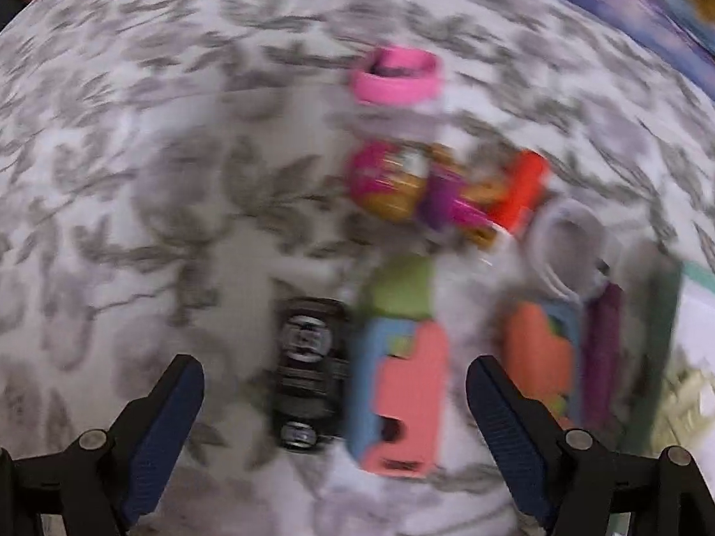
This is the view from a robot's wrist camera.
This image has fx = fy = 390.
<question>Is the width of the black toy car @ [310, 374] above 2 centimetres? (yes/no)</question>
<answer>yes</answer>
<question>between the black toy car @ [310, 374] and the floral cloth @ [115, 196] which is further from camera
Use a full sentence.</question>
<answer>Depth comparison of the black toy car @ [310, 374] and the floral cloth @ [115, 196]: the farther is the floral cloth.</answer>
